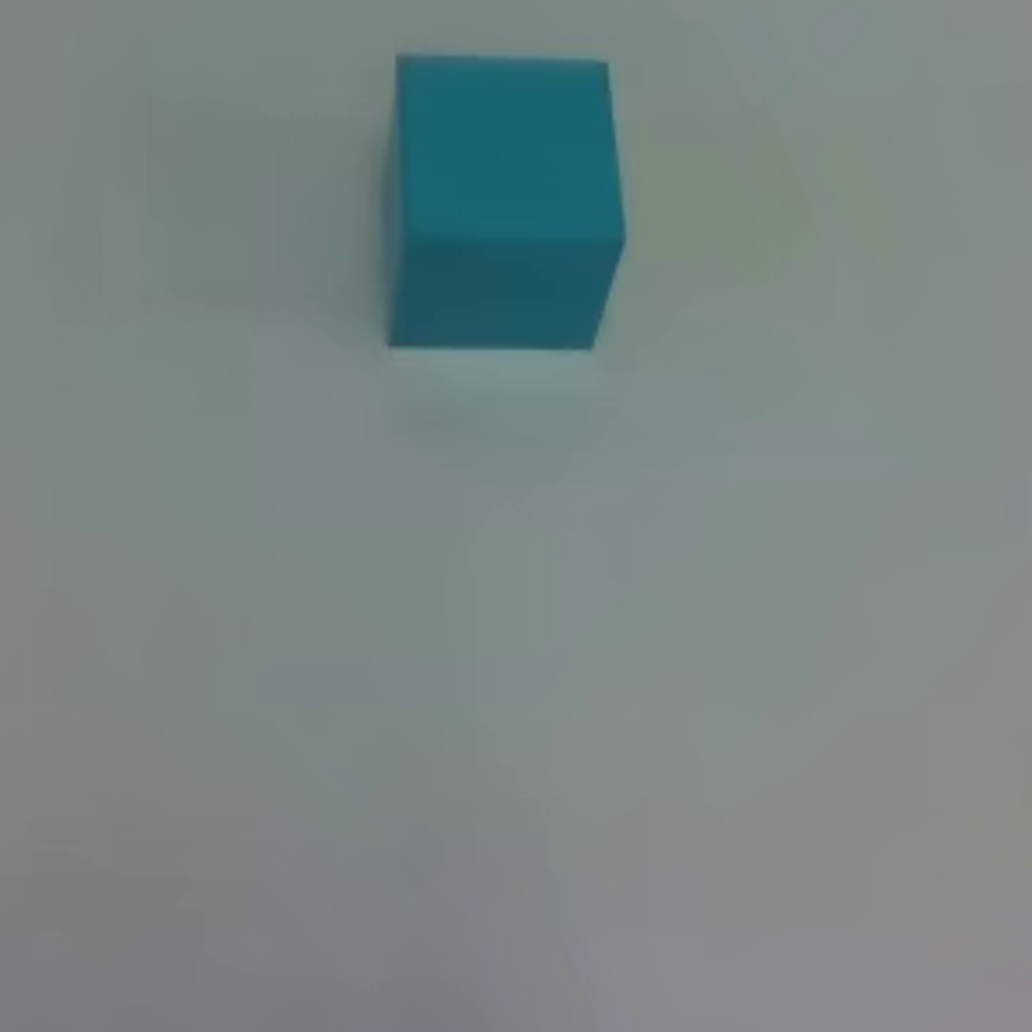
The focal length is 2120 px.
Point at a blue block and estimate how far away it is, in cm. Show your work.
Location: (505, 222)
Opposite edges: (505, 61), (505, 348)
Size in the image = 348 - 61 = 287 px
Physical size: about 5.4 cm
Distance = focal length * physical size / size in the image = 2120 * 5.4 / 287 = 39.9 cm
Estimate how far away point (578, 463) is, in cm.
38.7
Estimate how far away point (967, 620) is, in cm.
37.8
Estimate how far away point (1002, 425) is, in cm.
40.1
